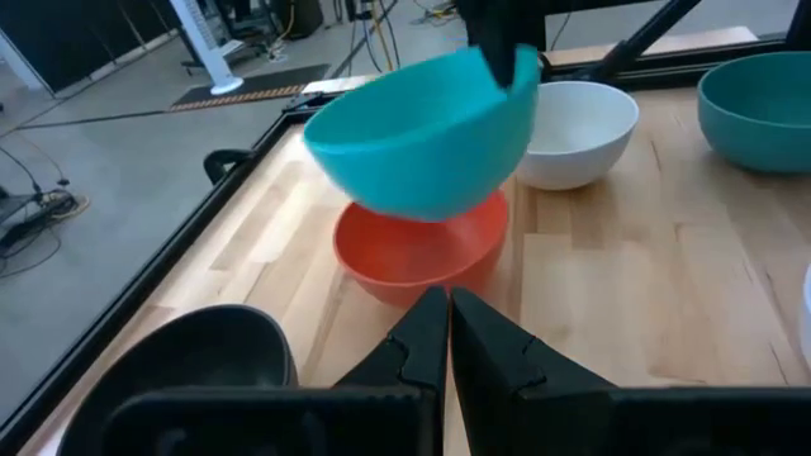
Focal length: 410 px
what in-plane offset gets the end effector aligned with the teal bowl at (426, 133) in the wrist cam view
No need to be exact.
0 centimetres to the left; 3 centimetres up
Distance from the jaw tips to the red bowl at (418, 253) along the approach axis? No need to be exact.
27 centimetres
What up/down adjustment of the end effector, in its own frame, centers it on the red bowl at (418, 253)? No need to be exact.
10 centimetres down
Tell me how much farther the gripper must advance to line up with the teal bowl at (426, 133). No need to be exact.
11 centimetres
